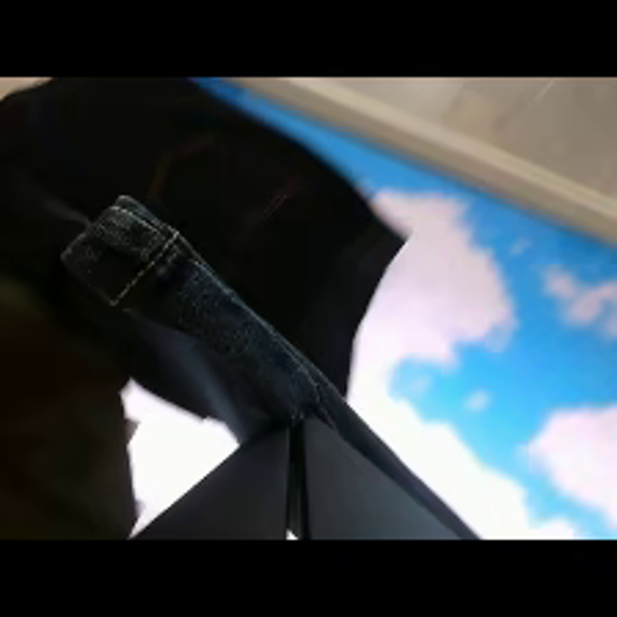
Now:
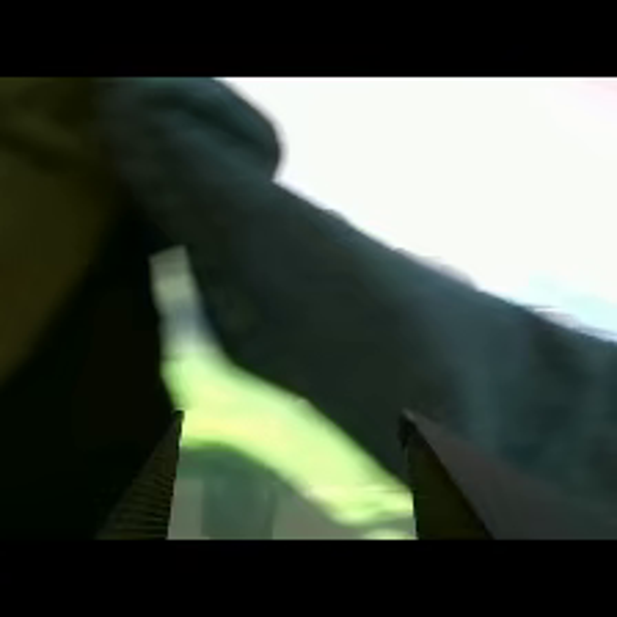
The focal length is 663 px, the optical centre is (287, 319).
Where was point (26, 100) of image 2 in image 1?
[75, 457]
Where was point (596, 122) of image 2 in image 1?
[450, 484]
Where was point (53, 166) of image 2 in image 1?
[86, 503]
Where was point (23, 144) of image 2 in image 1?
[69, 488]
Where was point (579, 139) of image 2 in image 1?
[440, 495]
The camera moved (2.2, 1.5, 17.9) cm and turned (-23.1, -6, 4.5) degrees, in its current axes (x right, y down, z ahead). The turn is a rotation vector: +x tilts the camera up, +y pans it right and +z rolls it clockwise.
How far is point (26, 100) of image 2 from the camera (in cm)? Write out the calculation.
In image 1: (75, 457)
Lens distortion: small
Corrected for the turn = (75, 457) rotated by (23.1, 6, -4.5) degrees = (152, 199)
Disparity in x = 152 - 26 = 126 px
Pixels from centre = 152 - 287 = -135 px
Depth = (focal length * move right - pixels from centre * move ahead) / disparity = (663 * 2.2 - (-135) * 17.9) / 126 = (1458.6 - (-2416.5)) / 126 = 3875.1 / 126 = 30.8 cm
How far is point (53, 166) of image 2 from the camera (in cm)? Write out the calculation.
In image 1: (86, 503)
Lens distortion: small
Corrected for the turn = (86, 503) rotated by (23.1, 6, -4.5) degrees = (169, 241)
Disparity in x = 169 - 53 = 116 px
Pixels from centre = 169 - 287 = -118 px
Depth = (focal length * move right - pixels from centre * move ahead) / disparity = (663 * 2.2 - (-118) * 17.9) / 116 = (1458.6 - (-2112.2)) / 116 = 3570.8 / 116 = 30.8 cm
